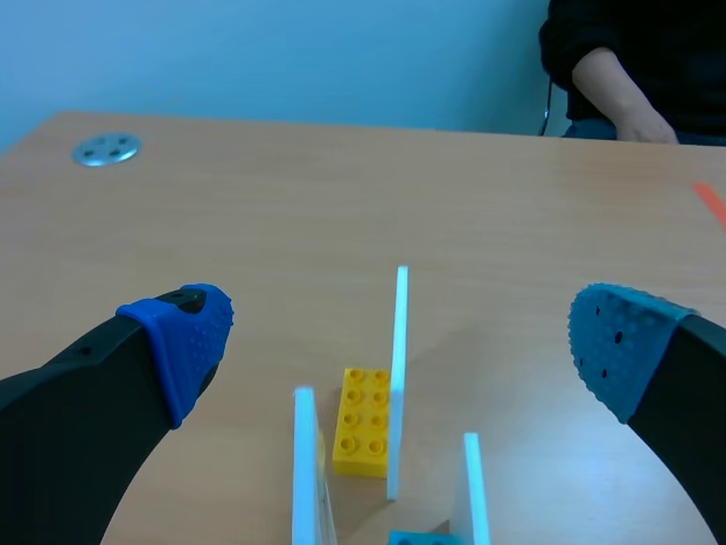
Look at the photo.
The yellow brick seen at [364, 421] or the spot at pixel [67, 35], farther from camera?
the spot at pixel [67, 35]
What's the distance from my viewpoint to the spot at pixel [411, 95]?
about 95cm
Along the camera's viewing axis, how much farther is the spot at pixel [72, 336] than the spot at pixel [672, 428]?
about 25cm
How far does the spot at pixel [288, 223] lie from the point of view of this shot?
about 44cm
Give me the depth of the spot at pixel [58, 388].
about 7cm
